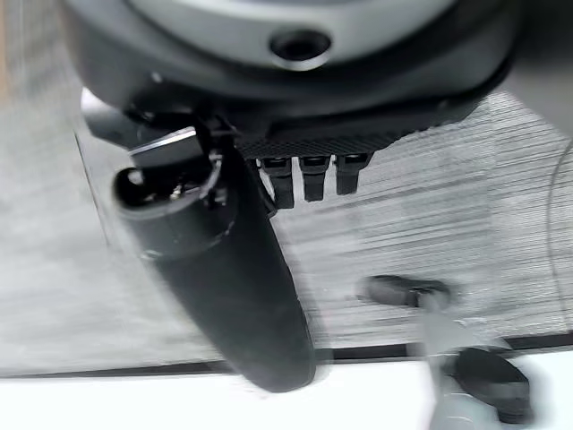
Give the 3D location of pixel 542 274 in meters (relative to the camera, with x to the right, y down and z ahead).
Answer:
(0.481, 0.096, 0.504)

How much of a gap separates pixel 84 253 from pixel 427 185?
2.906 ft

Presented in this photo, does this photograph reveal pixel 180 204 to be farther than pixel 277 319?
No

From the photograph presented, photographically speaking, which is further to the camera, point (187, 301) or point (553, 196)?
point (553, 196)

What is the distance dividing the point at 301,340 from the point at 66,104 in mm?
848

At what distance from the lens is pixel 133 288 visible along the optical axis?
0.746 metres

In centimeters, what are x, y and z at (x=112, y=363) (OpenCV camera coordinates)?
(-52.2, 42.5, 82.4)

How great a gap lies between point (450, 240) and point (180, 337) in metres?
0.697

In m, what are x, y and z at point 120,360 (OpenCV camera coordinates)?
(-0.490, 0.410, 0.812)

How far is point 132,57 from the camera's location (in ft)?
0.146

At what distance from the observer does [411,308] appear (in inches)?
22.24

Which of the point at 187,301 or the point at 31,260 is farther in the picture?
the point at 31,260

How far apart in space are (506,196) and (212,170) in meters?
0.604

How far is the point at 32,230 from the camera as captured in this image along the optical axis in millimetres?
812

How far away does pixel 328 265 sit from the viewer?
0.592m

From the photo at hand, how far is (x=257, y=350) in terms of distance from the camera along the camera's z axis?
0.078 meters

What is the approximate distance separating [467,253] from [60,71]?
98.6cm

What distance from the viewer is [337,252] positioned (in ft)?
1.907

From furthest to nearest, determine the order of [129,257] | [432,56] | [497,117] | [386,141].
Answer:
[129,257]
[497,117]
[386,141]
[432,56]

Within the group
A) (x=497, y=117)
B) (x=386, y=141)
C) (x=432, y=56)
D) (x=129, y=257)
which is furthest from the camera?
(x=129, y=257)

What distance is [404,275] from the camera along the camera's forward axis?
55.7cm

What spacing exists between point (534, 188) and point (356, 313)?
404mm

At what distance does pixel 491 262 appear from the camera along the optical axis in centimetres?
51.9
